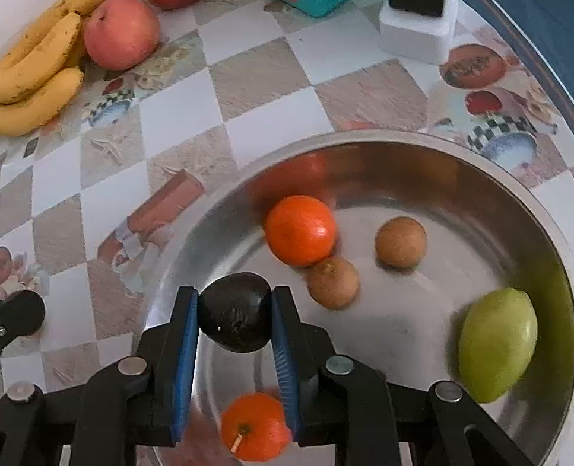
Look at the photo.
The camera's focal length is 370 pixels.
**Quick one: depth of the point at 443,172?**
Roughly 17.5 centimetres.

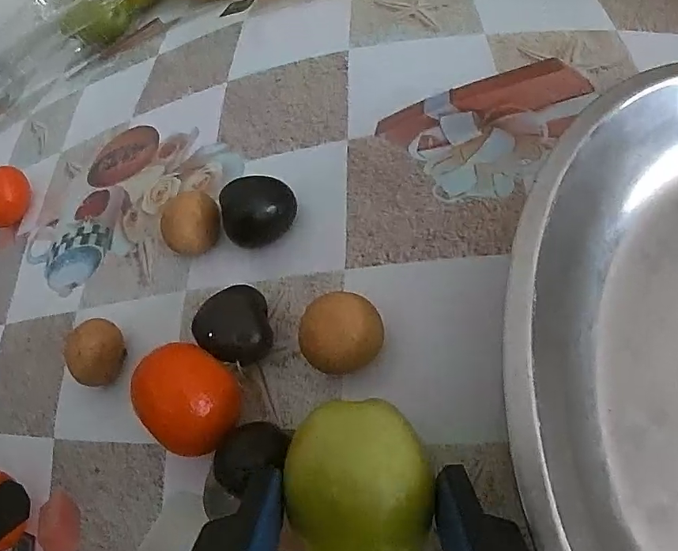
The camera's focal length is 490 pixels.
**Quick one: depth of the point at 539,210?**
Roughly 12.5 centimetres.

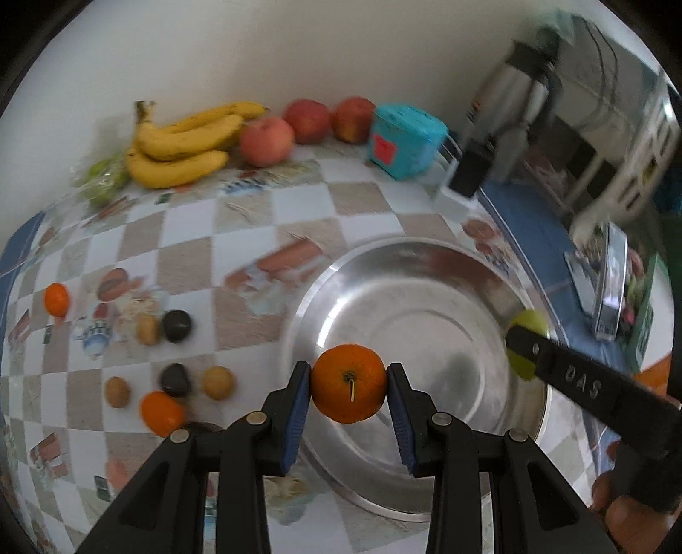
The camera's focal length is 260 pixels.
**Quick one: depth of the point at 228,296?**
Roughly 21.7 centimetres.

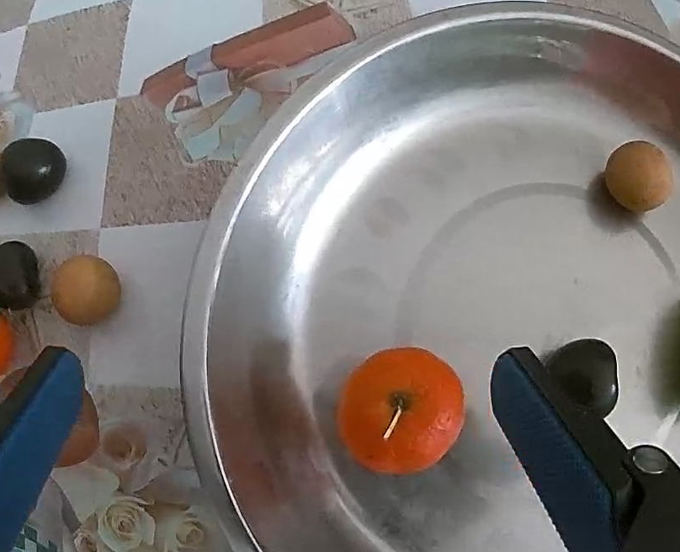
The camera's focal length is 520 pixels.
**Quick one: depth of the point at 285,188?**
Roughly 16.5 centimetres.

